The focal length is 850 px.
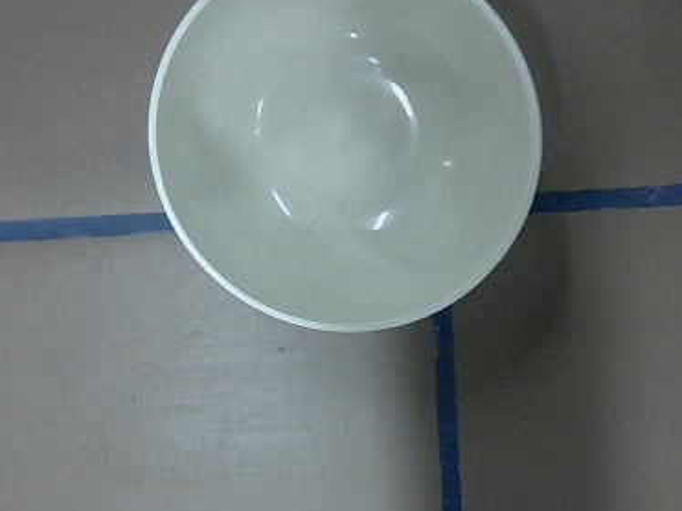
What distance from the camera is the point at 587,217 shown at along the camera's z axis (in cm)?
39.8

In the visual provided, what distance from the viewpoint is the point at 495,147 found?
359 millimetres

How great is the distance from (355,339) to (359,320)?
7.4 centimetres

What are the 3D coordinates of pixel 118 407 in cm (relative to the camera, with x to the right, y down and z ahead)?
(-10.8, 7.4, 42.6)

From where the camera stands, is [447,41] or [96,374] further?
[96,374]

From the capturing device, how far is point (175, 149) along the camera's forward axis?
34.9 cm

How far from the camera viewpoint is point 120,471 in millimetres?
432

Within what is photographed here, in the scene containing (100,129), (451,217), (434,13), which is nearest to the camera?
(434,13)

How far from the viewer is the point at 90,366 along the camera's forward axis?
42.3 cm

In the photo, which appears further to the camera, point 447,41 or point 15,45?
point 15,45

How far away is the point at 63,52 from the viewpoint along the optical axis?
15.66 inches

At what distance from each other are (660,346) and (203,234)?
0.225 meters

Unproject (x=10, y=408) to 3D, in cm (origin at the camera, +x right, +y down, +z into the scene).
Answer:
(-16.0, 7.5, 42.9)

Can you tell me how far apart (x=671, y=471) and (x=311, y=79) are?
0.262m

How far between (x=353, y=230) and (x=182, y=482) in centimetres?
15.4

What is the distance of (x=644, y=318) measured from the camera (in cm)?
40.4

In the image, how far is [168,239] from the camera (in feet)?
1.351

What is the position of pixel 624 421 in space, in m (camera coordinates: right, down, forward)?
(0.141, 0.083, 0.413)

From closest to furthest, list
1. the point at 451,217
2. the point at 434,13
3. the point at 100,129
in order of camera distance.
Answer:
the point at 434,13 → the point at 451,217 → the point at 100,129

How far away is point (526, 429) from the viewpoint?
0.417 meters

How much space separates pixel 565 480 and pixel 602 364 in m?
0.063

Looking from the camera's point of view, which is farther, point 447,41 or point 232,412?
point 232,412

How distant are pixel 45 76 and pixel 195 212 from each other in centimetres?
10.7
